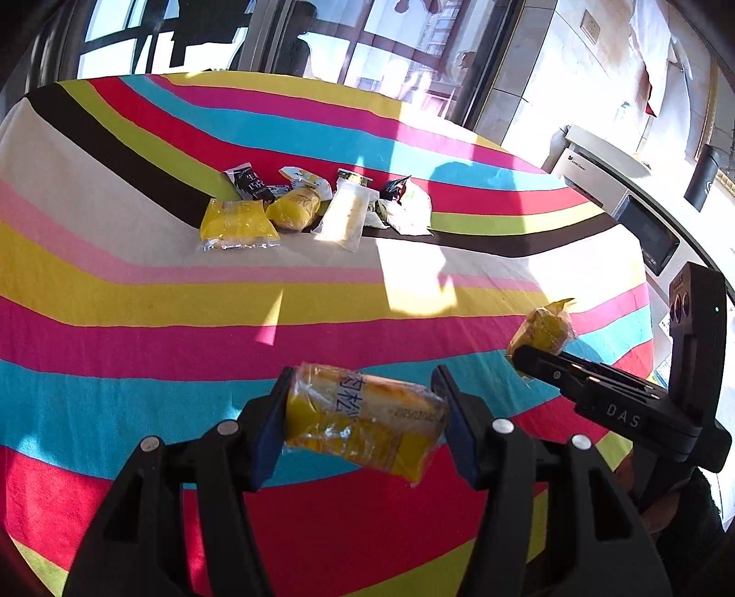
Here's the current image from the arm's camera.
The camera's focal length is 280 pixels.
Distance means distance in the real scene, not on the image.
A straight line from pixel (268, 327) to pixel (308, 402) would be 115 mm long.
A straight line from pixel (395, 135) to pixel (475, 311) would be 330 mm long.
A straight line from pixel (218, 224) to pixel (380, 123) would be 332 mm long.
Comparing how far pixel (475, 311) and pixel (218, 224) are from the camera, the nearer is pixel (218, 224).
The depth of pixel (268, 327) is 193 mm.
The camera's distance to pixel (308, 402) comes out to 91 mm.
